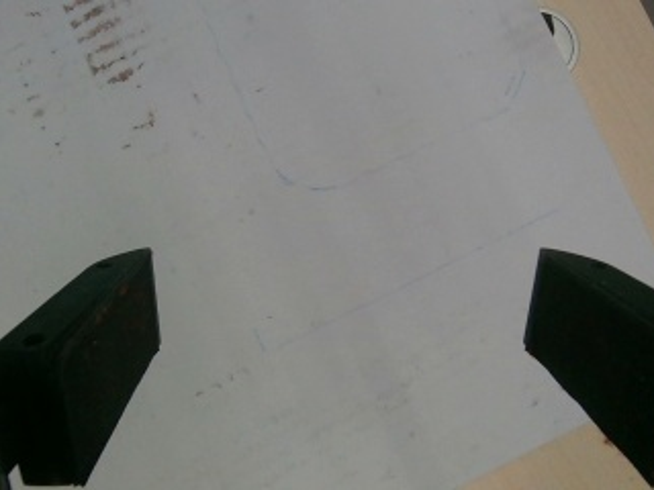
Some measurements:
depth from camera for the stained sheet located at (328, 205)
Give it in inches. Depth: 10.9 inches.
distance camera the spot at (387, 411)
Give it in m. Roughly 0.270 meters.
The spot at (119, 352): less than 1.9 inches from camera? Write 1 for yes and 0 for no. 0
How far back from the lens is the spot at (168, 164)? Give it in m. It's about 0.266 meters away.
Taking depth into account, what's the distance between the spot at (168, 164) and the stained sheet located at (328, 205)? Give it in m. Roughly 0.101 meters in a straight line.
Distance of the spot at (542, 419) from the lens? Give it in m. It's about 0.281 meters away.
